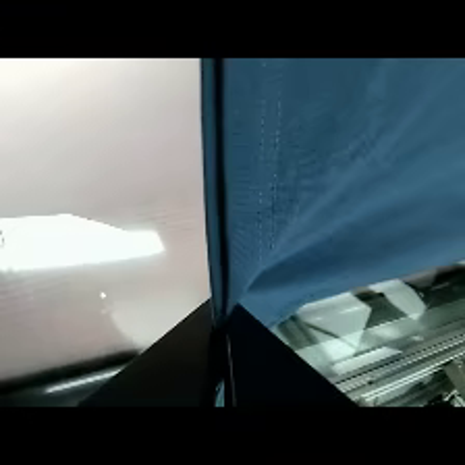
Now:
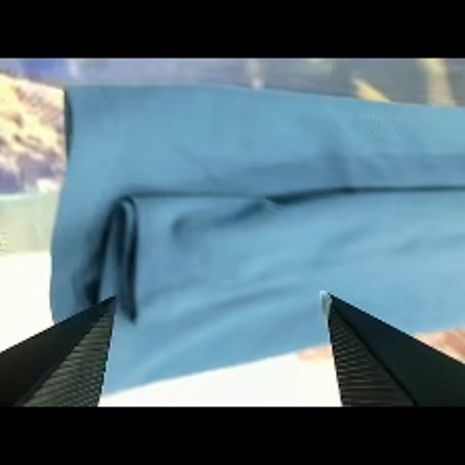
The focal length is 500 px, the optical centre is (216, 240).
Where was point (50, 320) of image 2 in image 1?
out of view
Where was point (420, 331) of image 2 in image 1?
out of view
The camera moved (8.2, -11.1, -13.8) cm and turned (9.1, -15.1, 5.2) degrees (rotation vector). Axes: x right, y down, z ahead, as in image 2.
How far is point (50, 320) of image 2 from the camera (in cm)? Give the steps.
In image 1: out of view, so can't triangulate
Depth by eye ~ 27.1 cm
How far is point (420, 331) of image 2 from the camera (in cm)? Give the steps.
In image 1: out of view, so can't triangulate
Depth by eye ~ 39.1 cm
